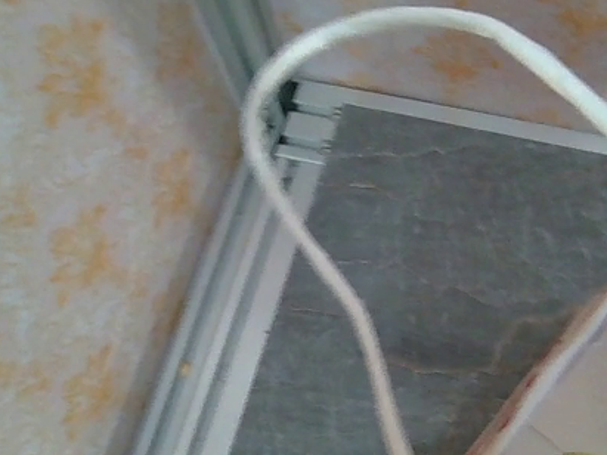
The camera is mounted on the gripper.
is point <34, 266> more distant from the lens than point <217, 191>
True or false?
false

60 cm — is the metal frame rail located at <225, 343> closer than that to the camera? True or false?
true

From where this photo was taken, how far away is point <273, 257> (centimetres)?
40.5

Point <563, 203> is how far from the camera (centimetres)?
38.2

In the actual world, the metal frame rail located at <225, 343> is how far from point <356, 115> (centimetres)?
19.0

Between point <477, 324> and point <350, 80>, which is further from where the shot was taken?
point <350, 80>

